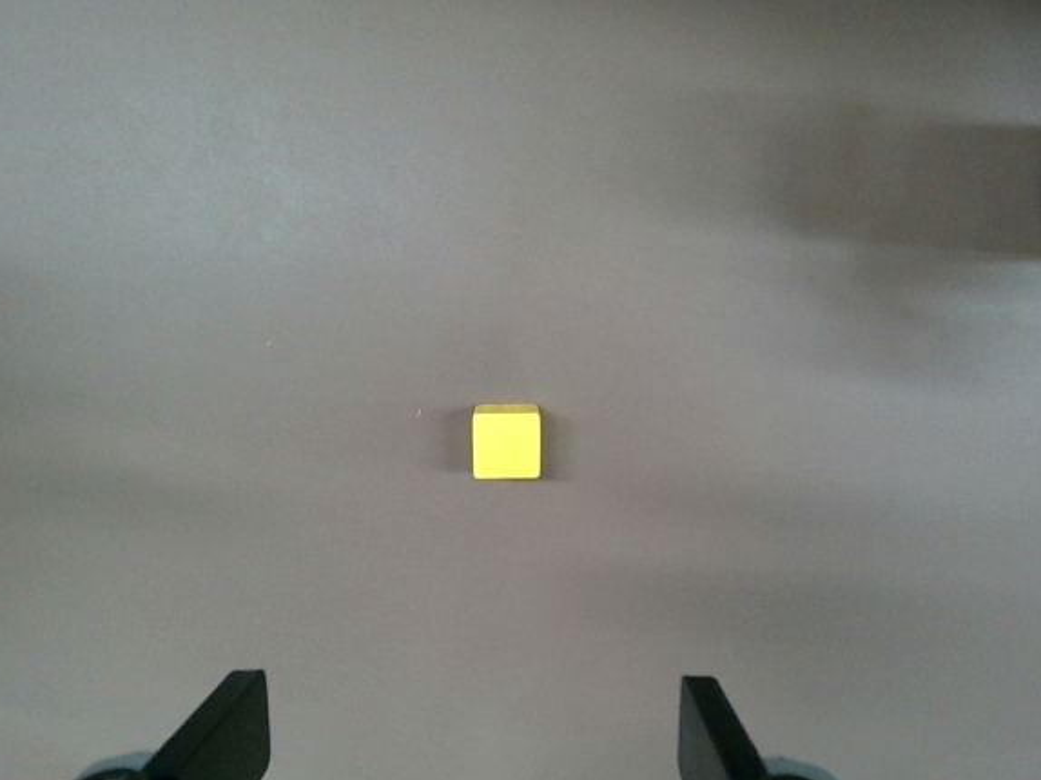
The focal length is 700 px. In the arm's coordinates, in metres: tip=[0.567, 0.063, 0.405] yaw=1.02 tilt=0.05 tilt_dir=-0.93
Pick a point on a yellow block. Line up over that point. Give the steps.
Yellow block: at (508, 430)
Where the gripper would land: (515, 443)
Offset right in the picture ≈ -0.005 m
Offset up in the picture ≈ 0.010 m
Picture right, in the arm's axes = (cos(yaw), sin(yaw)) = (cos(1.02), sin(1.02)) = (0.523, 0.852)
Picture up, in the arm's axes = (-sin(yaw), cos(yaw)) = (-0.852, 0.523)
Move = offset right · picture right + offset up · picture up = -0.005 · (0.523, 0.852) + 0.010 · (-0.852, 0.523) = (-0.011, 0.001) m
New position = tip + move = (0.567, 0.063) + (-0.011, 0.001) = (0.556, 0.064) m
Distance to move = √((-0.011)² + 0.001²) = 0.011 m
Lined up before the move (within 0.02 m)? 0.011 < 0.02, so yes
